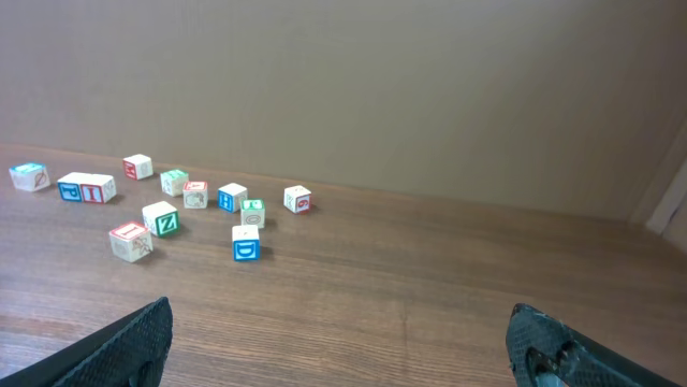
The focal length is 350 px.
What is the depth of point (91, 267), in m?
0.368
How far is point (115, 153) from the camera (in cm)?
63.5
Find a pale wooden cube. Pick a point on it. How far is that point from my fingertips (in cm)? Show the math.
Where the fingertips would meet: at (339, 320), depth ≈ 9.5 cm
Pale wooden cube: at (136, 162), depth ≈ 54.5 cm
Forward = object depth − fingertip depth = 54.5 − 9.5 = 45.0 cm
Right of the fingertips ≈ -32.0 cm
Down from the fingertips ≈ -8.1 cm
Total distance = √(forward² + right² + down²) = √(45.0² + (-32.0)² + (-8.1)²) = 55.8 cm
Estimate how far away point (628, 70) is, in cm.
52.1
